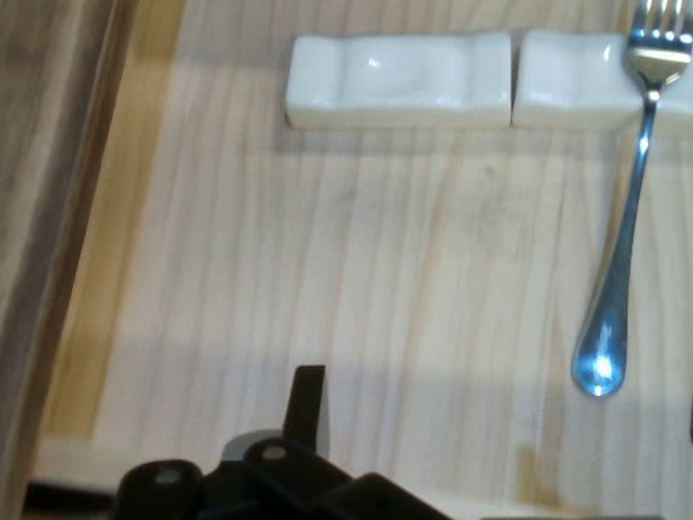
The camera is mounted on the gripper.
Query: Depth-wise, which is further back, the spot at pixel (27, 482) or the spot at pixel (272, 127)? Answer in a sentence.
Result: The spot at pixel (272, 127), it's more distant.
Query: Measure how far the spot at pixel (223, 165) and the spot at pixel (515, 30) are from each other. Answer in a sentence.
Result: The distance is about 15.6 cm.
Query: How far is the spot at pixel (515, 30) from me, looking through this camera? Tell me briefly.
Result: Approximately 39.8 cm.
Query: Is the spot at pixel (605, 493) more in the foreground than the spot at pixel (223, 165)?
Result: yes
Query: What's the as-the-crow-flies distance from the spot at pixel (27, 482) to the spot at pixel (154, 52)? Answer in a sentence.
Result: It's about 23.2 cm.
Query: In the actual world, the spot at pixel (259, 281) is how far from the spot at pixel (605, 493)? Tell me briefly.
Result: Best guess: 17.6 cm.
Query: Checking: how far is the spot at pixel (259, 281) from my camera right now? Tell me briefly.
Result: 38.6 cm from the camera.
